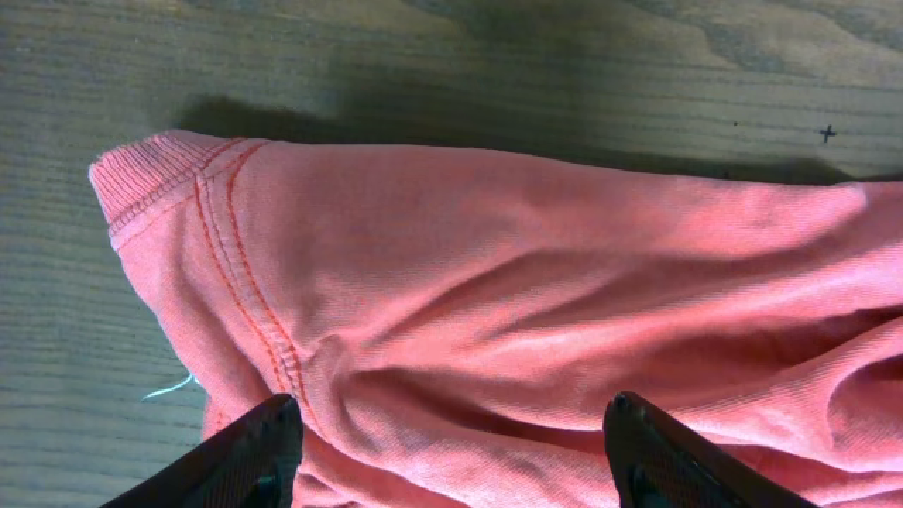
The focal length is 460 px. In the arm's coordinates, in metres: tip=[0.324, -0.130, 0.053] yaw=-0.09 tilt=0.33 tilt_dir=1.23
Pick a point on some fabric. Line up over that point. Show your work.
Fabric: pixel (449, 289)
Where the gripper would land: (438, 343)
Error right in the picture ≈ 0.003 m
Error up in the picture ≈ 0.017 m
Picture right, in the arm's axes = (cos(yaw), sin(yaw)) = (cos(-0.09), sin(-0.09)) = (0.996, -0.090)
Picture up, in the arm's axes = (-sin(yaw), cos(yaw)) = (0.090, 0.996)
Move = error right × picture right + error up × picture up = 0.003 × (0.996, -0.090) + 0.017 × (0.090, 0.996) = (0.005, 0.017) m
Goal = tip + move = (0.324, -0.130) + (0.005, 0.017) = (0.329, -0.113) m
Distance to move = √(0.005² + 0.017²) = 0.018 m
Lined up before moving (within 0.02 m)? 0.018 < 0.02, so yes
